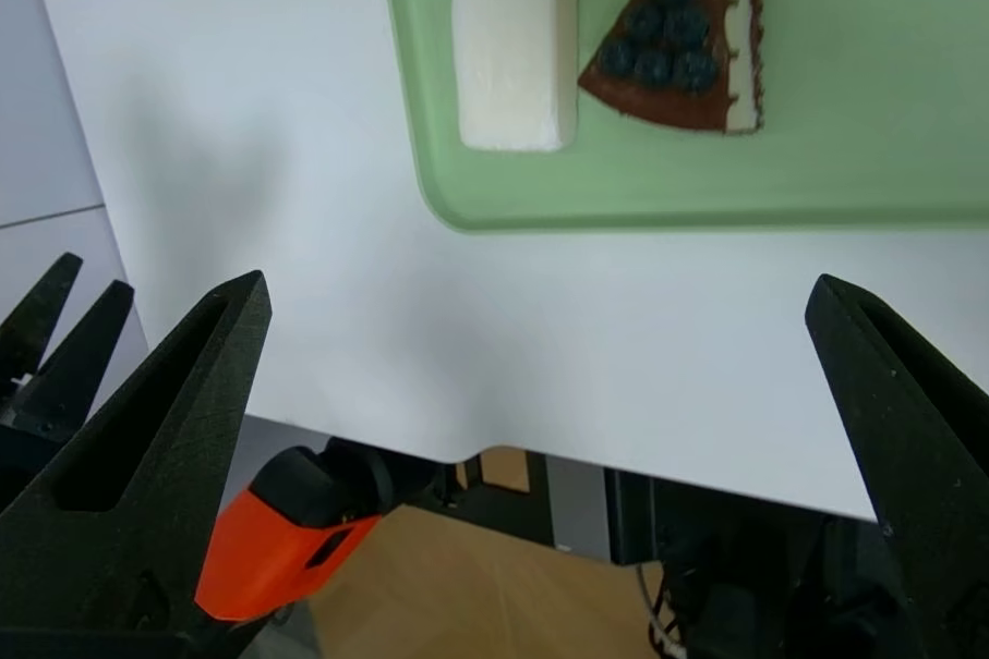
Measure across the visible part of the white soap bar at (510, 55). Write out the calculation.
Physical size ≈ 6.1 cm
Edge pixels: (454, 55), (575, 55)
Size in pixels = 575 − 454 = 121 px
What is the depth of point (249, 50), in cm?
49.0
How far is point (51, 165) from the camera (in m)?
0.64
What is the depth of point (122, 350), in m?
0.71
